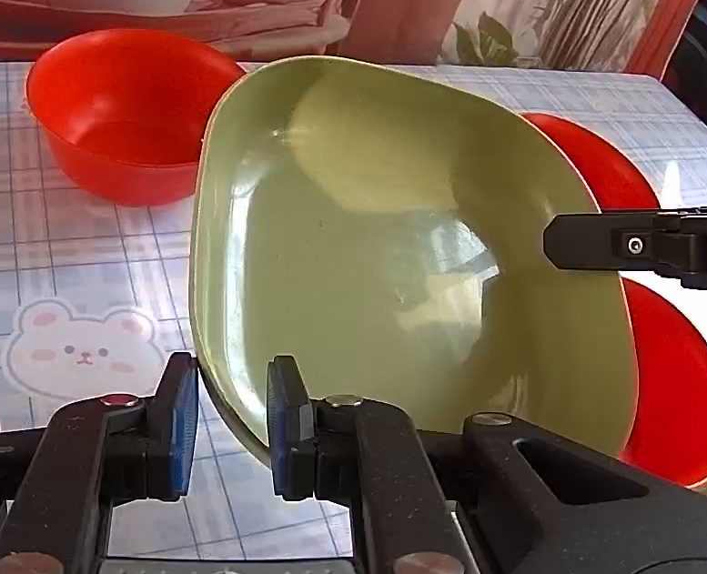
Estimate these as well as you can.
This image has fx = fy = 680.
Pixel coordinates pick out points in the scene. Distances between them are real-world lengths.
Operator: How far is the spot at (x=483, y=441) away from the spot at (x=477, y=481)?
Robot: 0.6 centimeters
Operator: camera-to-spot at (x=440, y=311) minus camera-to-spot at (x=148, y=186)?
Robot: -8.3 centimeters
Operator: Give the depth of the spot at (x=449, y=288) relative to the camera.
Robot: 22.3 centimeters
